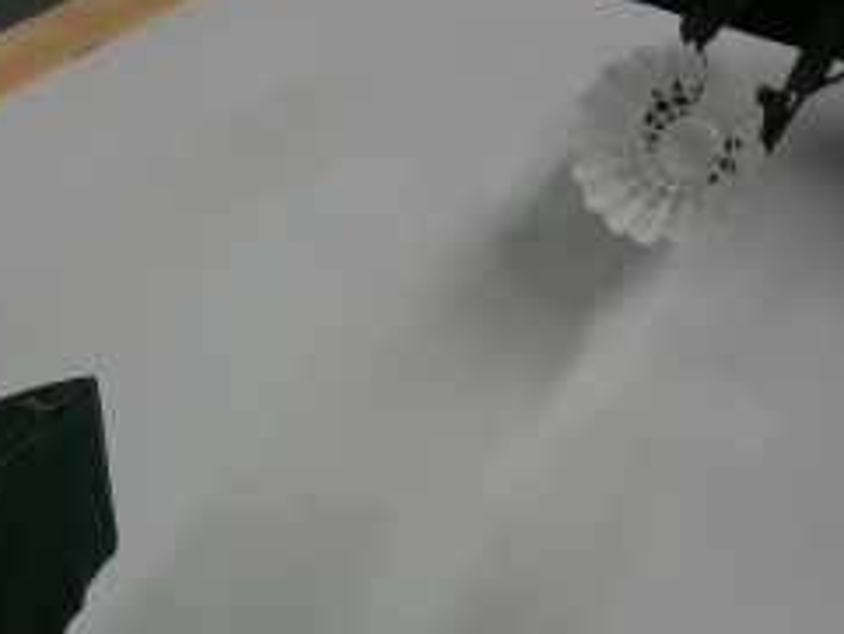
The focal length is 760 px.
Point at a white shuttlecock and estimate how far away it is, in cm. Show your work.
Location: (667, 148)
Edges: (593, 90), (731, 204)
Size in pixels = √((731 - 593)² + (204 - 90)²) = 179 px
Real size ≈ 7.1 cm
Depth = focal length × real size / size in pixels = 760 × 7.1 / 179 = 30.1 cm
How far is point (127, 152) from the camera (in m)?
0.399
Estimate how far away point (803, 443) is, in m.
0.309
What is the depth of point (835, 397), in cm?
32.5
